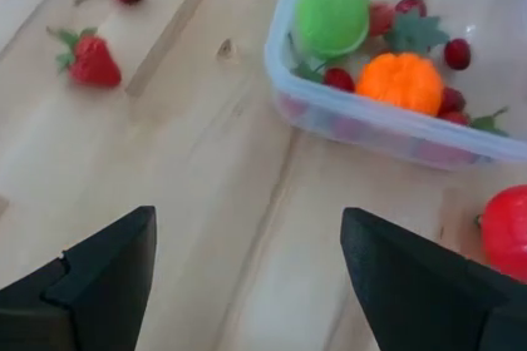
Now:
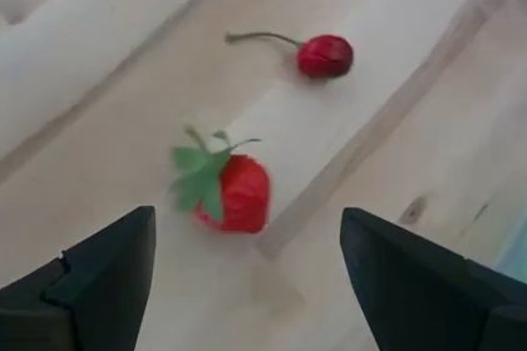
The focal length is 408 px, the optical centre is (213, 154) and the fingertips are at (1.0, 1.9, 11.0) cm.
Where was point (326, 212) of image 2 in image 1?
[166, 66]
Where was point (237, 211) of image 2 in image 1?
[86, 62]
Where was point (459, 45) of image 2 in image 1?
out of view
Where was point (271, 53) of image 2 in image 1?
[102, 2]
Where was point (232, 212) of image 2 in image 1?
[85, 64]
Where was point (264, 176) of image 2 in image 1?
[101, 41]
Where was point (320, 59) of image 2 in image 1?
out of view
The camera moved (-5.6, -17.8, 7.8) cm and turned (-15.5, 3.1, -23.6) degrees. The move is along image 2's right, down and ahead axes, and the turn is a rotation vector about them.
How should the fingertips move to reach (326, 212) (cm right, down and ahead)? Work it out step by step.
Match in image 1: (166, 66)
Lens distortion: small
With the camera's turn undone = (166, 66) rotated by (15.5, -3.1, 23.6) degrees = (206, -76)
Parallax in y = -76 − 212 = -288 px
Pixels from centre = -76 − 154 = -230 px
Depth = (focal length × move down − pixels from centre × move ahead) / parallax = (408 × (-17.8) − (-230) × 7.8) / (-288) = (-7262.4 − (-1794)) / (-288) = -5468.4 / (-288) = 19.0 cm
Right of the camera = (x − centre x) × depth / focal length = (326 − 213) × 19.0 / 408 = 5.3 cm
Down from the camera = (y − centre y) × depth / focal length = (212 − 154) × 19.0 / 408 = 2.7 cm
From the fingertips = (right, down, depth) − fingertips = (5.3, 2.7, 19.0) − (1.0, 1.9, 11.0) = (4.3, 0.8, 8.0) cm
Would closing now pinch that exact spot? no
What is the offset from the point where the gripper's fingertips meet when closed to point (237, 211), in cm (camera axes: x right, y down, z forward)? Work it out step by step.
Match in image 1: (86, 62)
Lens distortion: small
With the camera's turn undone = (86, 62) rotated by (15.5, -3.1, 23.6) degrees = (124, -122)
Parallax in y = -122 − 211 = -333 px
Pixels from centre = -122 − 154 = -276 px
Depth = (focal length × move down − pixels from centre × move ahead) / parallax = (408 × (-17.8) − (-276) × 7.8) / (-333) = (-7262.4 − (-2152.8)) / (-333) = -5109.6 / (-333) = 15.3 cm
Right of the camera = (x − centre x) × depth / focal length = (237 − 213) × 15.3 / 408 = 0.9 cm
Down from the camera = (y − centre y) × depth / focal length = (211 − 154) × 15.3 / 408 = 2.1 cm
From the fingertips = (right, down, depth) − fingertips = (0.9, 2.1, 15.3) − (1.0, 1.9, 11.0) = (-0.1, 0.2, 4.3) cm
Would closing now pinch that exact spot? no
